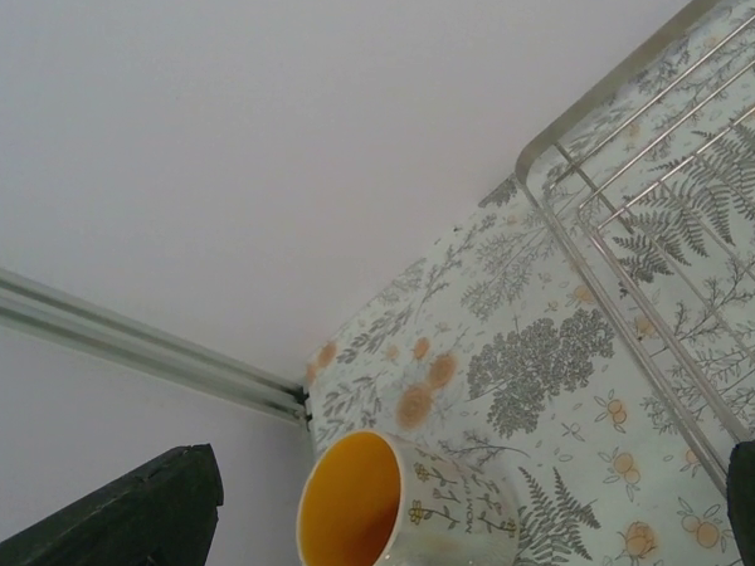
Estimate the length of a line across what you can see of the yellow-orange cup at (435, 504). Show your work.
Real span: about 13.7 cm
Edges: (300, 504), (515, 504)
Apparent span = 515 - 300 = 215 px
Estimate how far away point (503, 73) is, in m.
0.466
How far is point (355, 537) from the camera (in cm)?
34.7
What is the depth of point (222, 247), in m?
0.488
